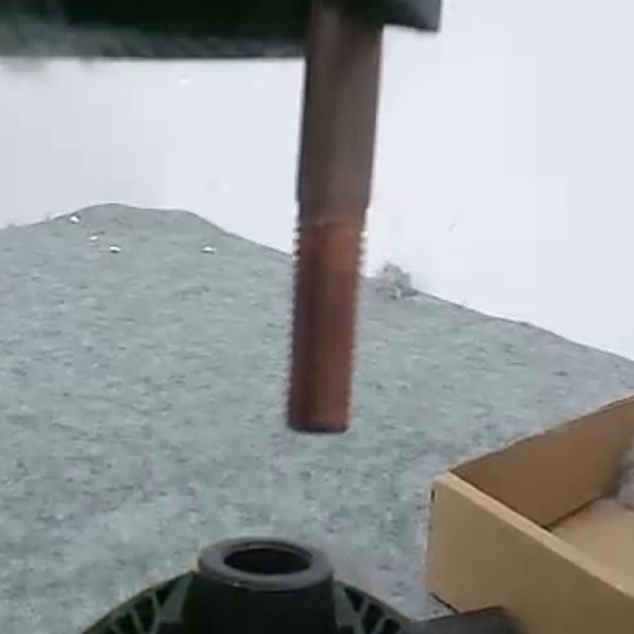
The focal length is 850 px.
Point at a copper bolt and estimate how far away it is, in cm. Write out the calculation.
Pixel: (344, 42)
Endpoints: (315, 432), (347, 16)
Apparent span = √((347 − 315)² + (432 − 16)²) = 417 px
Actual span ≈ 5.1 cm
Depth = focal length × actual span / apparent span = 850 × 5.1 / 417 = 10.4 cm
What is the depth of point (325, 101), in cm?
10.3
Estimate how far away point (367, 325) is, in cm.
49.0
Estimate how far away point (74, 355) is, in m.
0.430
